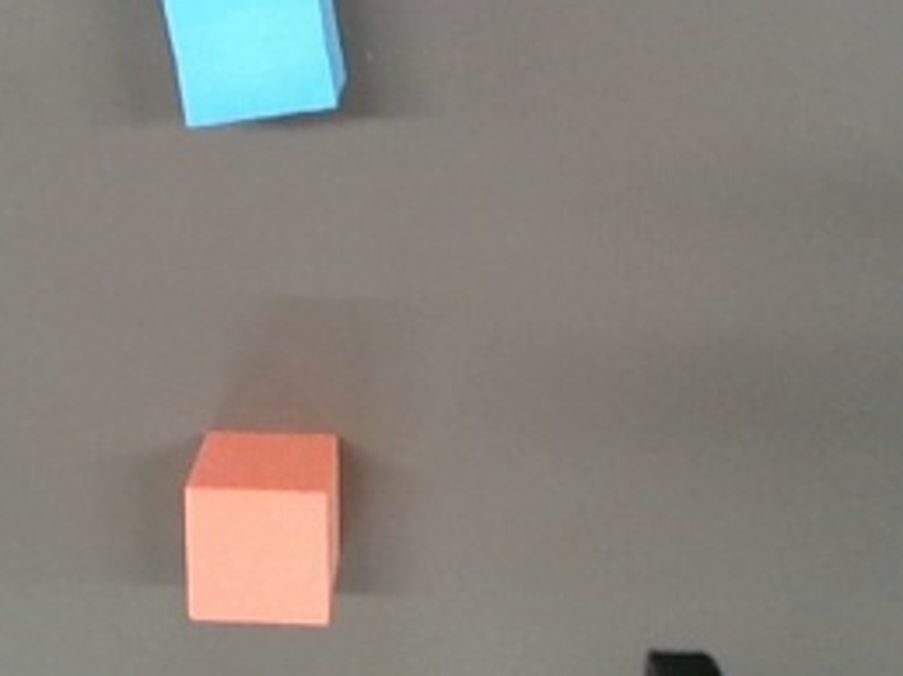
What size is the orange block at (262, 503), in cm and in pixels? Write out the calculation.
Actual size ≈ 8.0 cm
Edge pixels: (262, 436), (262, 621)
Size in the image = 621 − 436 = 185 px
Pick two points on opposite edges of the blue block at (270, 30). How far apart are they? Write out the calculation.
Actual size ≈ 6.4 cm
Edge pixels: (172, 46), (335, 21)
Size in the image = √((335 − 172)² + (46 − 21)²) = 165 px
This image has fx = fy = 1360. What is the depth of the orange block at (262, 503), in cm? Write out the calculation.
Depth = focal length × actual size ÷ size in the image = 1360 × 8.0 ÷ 185 = 58.8 cm
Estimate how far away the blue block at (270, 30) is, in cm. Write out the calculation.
Depth = focal length × actual size ÷ size in the image = 1360 × 6.4 ÷ 165 = 52.8 cm
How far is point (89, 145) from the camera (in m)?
0.59
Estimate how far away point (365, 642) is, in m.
0.65
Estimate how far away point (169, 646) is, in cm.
65.2
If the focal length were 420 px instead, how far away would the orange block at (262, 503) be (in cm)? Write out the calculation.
Depth = focal length × actual size ÷ size in the image = 420 × 8.0 ÷ 185 = 18.2 cm
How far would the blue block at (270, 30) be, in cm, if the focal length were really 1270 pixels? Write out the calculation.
Depth = focal length × actual size ÷ size in the image = 1270 × 6.4 ÷ 165 = 49.3 cm
